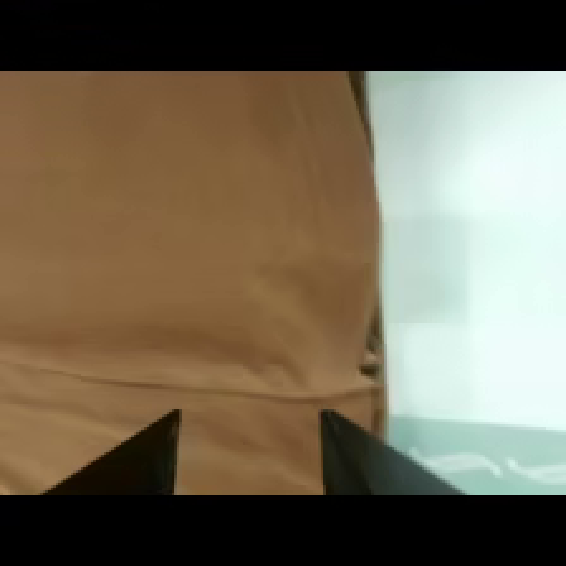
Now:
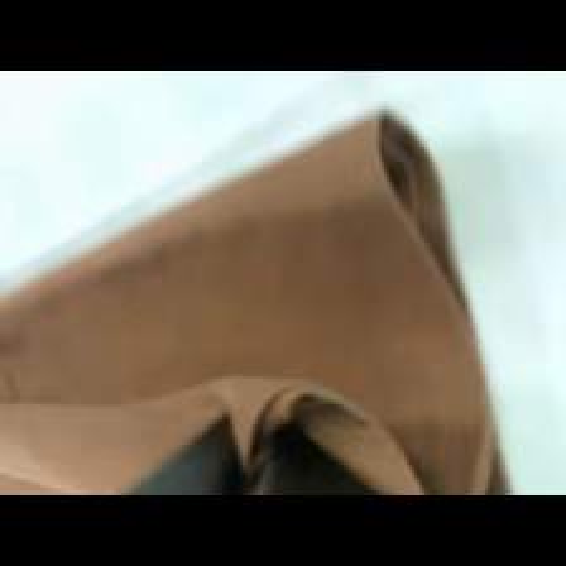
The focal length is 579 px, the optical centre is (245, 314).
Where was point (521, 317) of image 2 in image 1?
[419, 140]
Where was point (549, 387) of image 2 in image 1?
[431, 213]
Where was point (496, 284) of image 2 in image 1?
[401, 103]
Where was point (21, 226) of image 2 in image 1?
out of view
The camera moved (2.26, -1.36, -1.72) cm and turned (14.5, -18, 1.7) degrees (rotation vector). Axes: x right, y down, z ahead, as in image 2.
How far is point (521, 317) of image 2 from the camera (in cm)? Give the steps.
Match in image 1: (419, 140)
Lens distortion: small
With the camera's turn undone = (419, 140) rotated by (-14.5, 18, -1.7) degrees = (628, 269)
Parallax in x = 628 - 521 = 107 px
Pixels from centre = 628 - 245 = 383 px
Depth = (focal length * move right - pixels from centre * move ahead) / parallax = (579 * 2.26 - 383 * (-1.72)) / 107 = (1308.54 - (-658.76)) / 107 = 1967.3 / 107 = 18.4 cm
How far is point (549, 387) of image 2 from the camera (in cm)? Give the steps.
Match in image 1: (431, 213)
Lens distortion: small
With the camera's turn undone = (431, 213) rotated by (-14.5, 18, -1.7) degrees = (657, 348)
Parallax in x = 657 - 549 = 108 px
Pixels from centre = 657 - 245 = 412 px
Depth = (focal length * move right - pixels from centre * move ahead) / parallax = (579 * 2.26 - 412 * (-1.72)) / 108 = (1308.54 - (-708.64)) / 108 = 2017.18 / 108 = 18.7 cm
